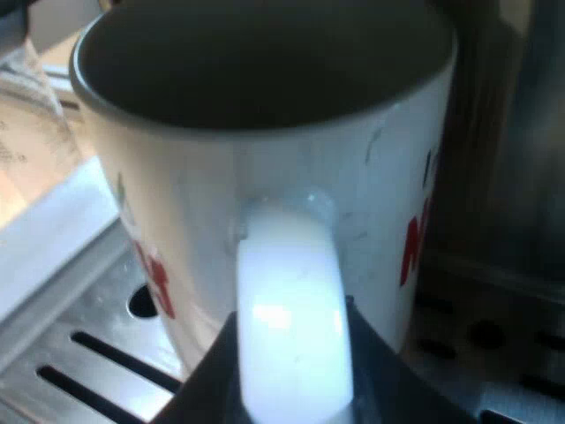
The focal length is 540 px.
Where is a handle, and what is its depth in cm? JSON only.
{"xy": [293, 330], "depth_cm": 7.8}
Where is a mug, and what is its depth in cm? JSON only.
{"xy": [316, 193], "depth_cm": 9.9}
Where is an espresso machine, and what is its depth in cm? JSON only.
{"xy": [89, 355], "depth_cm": 18.2}
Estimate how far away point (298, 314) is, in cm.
7.9
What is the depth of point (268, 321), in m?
0.079
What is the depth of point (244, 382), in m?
0.076
